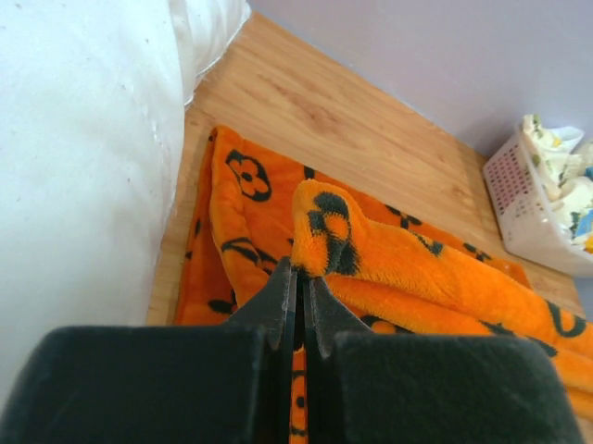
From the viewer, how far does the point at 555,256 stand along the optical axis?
2.104 ft

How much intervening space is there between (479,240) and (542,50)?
1.040ft

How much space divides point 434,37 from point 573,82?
0.274 metres

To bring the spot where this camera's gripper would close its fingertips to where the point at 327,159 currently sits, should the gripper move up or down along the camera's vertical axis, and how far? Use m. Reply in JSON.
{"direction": "up", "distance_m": 0.105}

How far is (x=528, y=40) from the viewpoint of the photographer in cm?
55.3

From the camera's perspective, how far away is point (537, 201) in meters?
0.596

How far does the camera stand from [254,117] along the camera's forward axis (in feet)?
1.420

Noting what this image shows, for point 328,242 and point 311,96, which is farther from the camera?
point 311,96

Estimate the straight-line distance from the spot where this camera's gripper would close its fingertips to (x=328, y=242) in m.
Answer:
0.024

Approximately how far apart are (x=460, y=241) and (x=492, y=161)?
263mm

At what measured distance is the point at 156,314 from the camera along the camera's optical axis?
0.916 feet

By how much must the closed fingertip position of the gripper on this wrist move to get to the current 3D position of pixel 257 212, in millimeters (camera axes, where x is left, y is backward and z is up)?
(43, -202, 31)

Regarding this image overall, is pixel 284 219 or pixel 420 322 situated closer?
pixel 420 322

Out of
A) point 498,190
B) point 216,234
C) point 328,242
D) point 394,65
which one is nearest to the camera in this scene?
point 328,242

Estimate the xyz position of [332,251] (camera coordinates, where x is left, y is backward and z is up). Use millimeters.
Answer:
(-11, -132, -9)

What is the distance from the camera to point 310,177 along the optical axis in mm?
417

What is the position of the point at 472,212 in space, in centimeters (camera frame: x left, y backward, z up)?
(-30.2, -64.1, 2.3)

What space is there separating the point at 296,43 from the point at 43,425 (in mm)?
601

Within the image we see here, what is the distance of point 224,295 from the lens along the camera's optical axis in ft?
0.984

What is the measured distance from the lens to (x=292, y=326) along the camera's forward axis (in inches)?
3.42

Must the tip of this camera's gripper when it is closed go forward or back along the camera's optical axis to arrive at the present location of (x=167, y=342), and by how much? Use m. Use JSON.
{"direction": "back", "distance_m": 0.116}

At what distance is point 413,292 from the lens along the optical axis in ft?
0.552

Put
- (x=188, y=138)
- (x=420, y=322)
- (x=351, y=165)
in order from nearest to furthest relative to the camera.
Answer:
(x=420, y=322) → (x=188, y=138) → (x=351, y=165)

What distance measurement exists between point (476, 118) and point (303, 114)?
398 millimetres

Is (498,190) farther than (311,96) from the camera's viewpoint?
Yes

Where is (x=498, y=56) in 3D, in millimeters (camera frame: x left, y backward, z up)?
(-317, -579, 273)

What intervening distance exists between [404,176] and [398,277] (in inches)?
16.96
